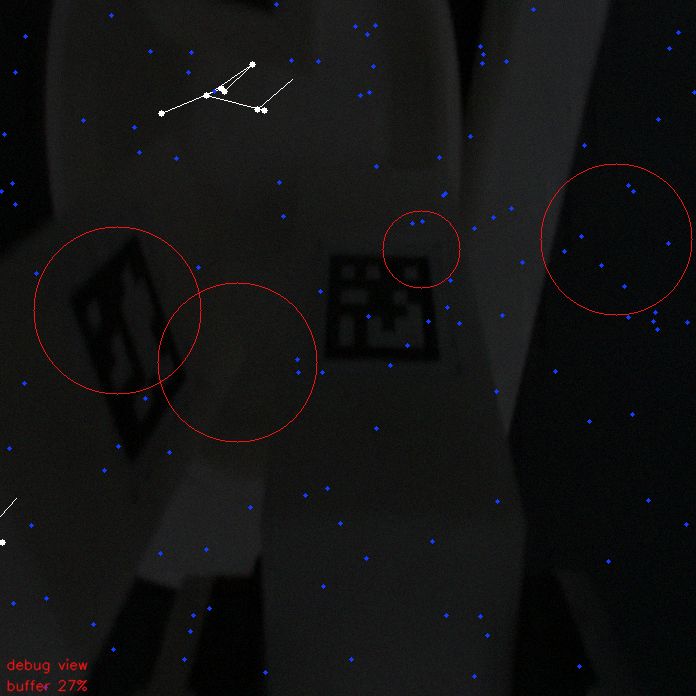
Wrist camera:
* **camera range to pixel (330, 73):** 139 millimetres
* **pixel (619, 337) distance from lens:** 164 millimetres
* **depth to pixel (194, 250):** 120 millimetres
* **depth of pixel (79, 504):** 82 millimetres
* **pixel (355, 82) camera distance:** 139 millimetres
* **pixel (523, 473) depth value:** 173 millimetres
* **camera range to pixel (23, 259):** 82 millimetres
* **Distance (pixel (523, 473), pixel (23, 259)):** 150 millimetres
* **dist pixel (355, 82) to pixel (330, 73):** 7 millimetres
